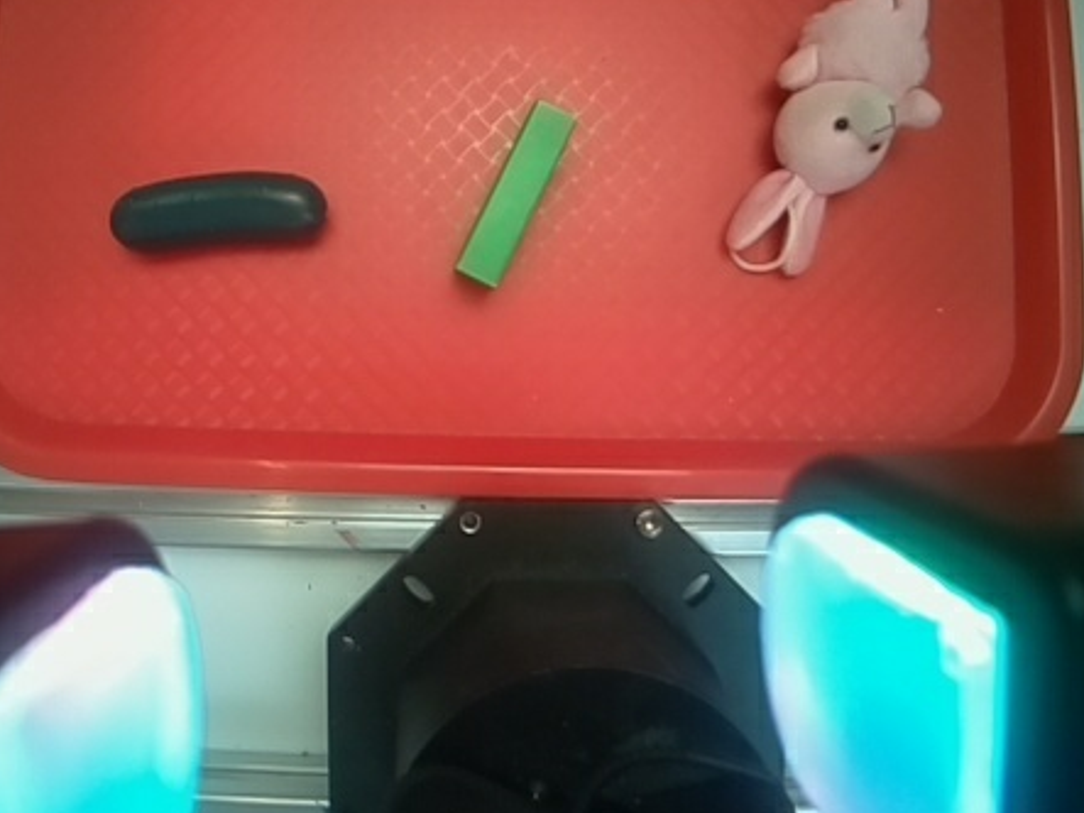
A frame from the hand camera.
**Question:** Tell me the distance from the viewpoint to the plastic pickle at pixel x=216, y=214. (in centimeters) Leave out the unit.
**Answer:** 25.8

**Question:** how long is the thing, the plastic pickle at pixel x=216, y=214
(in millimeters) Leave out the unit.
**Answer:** 69

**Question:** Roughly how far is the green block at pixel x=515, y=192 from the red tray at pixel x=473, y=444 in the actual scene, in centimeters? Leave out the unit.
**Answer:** 8.6

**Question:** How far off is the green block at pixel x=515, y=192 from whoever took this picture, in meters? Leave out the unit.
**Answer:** 0.255

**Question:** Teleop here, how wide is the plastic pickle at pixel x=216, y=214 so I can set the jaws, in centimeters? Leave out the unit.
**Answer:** 2.3

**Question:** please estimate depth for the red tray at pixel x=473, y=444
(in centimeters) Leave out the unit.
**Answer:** 27.3

